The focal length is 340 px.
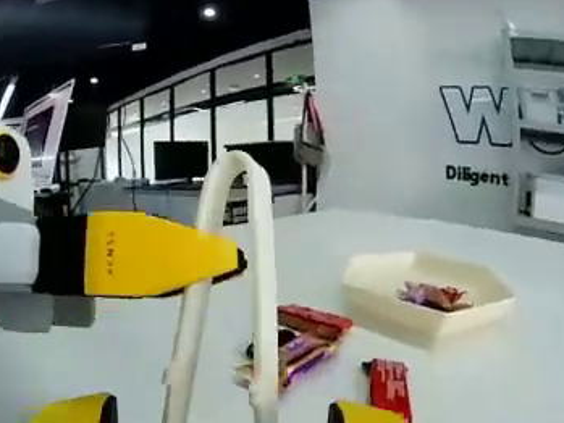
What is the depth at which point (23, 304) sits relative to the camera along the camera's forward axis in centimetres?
9.3

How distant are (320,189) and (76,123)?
208.2cm

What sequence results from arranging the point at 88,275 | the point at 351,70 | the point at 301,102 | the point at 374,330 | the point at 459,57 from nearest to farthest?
1. the point at 88,275
2. the point at 374,330
3. the point at 459,57
4. the point at 351,70
5. the point at 301,102

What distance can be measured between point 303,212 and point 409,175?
922mm

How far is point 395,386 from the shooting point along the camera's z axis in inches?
7.50

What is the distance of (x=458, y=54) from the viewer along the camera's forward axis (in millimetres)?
2192

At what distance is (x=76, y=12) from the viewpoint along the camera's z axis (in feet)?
1.853

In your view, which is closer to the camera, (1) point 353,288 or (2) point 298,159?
(1) point 353,288

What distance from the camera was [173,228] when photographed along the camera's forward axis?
0.318 ft

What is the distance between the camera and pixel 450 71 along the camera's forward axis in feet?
7.420

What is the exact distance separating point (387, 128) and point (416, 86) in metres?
0.433

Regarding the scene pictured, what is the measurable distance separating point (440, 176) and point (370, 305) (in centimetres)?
246.1

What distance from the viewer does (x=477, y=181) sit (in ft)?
7.484

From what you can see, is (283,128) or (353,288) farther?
(283,128)

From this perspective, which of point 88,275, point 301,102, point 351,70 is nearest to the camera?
point 88,275

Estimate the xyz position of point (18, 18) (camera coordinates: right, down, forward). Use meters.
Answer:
(-0.581, -0.492, 0.529)

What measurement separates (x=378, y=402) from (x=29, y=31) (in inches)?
35.63

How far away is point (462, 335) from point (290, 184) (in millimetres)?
2510

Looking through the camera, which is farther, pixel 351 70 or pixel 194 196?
pixel 351 70

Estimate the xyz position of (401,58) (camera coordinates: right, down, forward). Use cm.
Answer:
(100.4, -123.1, 244.5)

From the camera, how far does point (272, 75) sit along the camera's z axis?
12.311ft

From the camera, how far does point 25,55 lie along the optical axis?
1.825 feet

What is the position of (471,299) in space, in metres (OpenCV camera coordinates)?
(0.237, 0.098, 0.363)
